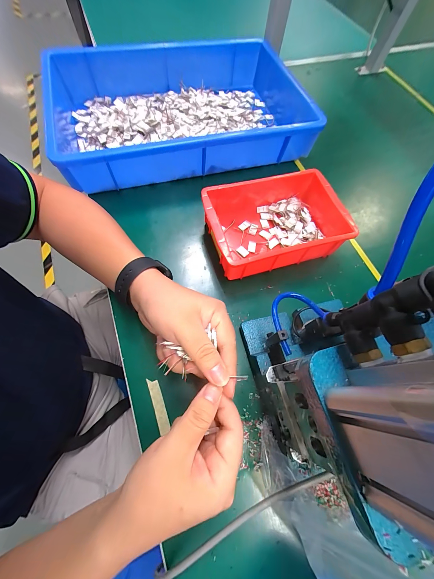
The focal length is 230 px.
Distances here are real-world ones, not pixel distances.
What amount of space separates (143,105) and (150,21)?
38.6 centimetres

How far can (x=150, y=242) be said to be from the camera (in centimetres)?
34.6

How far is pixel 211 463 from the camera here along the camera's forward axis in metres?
0.176

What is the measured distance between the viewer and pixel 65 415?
0.356 m

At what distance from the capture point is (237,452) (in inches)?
7.14

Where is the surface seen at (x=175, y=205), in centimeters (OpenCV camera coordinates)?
(-7.0, -14.2, 37.9)

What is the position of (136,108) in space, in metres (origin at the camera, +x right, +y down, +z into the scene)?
(-0.142, -0.318, 0.397)

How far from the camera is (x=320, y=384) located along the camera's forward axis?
120 millimetres

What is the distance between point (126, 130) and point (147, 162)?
0.103 m

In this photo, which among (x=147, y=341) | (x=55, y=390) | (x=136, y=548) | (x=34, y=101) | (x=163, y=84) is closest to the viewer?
(x=136, y=548)

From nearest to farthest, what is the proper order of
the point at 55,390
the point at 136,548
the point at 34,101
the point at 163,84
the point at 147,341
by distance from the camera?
the point at 136,548, the point at 147,341, the point at 55,390, the point at 163,84, the point at 34,101

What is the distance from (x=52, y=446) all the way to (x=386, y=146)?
84.2 centimetres

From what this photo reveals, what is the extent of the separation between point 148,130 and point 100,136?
0.261 feet

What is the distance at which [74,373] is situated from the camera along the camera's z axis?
381 millimetres

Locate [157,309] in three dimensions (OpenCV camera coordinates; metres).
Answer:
(-0.058, 0.019, 0.222)

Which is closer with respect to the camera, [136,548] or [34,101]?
[136,548]

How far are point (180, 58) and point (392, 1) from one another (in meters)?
0.451

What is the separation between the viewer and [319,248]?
0.315 m

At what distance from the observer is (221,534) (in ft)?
0.649

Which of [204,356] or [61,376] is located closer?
[204,356]

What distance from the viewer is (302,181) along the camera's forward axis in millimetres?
349

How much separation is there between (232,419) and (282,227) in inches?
11.29

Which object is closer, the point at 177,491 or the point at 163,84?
the point at 177,491
